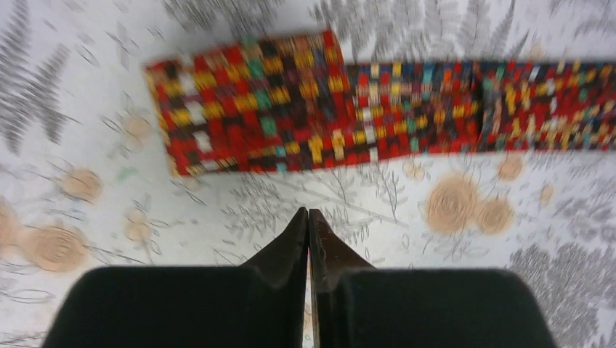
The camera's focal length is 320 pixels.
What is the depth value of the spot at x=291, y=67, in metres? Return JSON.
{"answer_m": 0.137}
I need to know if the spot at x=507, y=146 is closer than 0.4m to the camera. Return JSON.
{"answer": true}
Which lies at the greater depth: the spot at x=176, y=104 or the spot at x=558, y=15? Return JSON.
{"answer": "spot at x=558, y=15"}
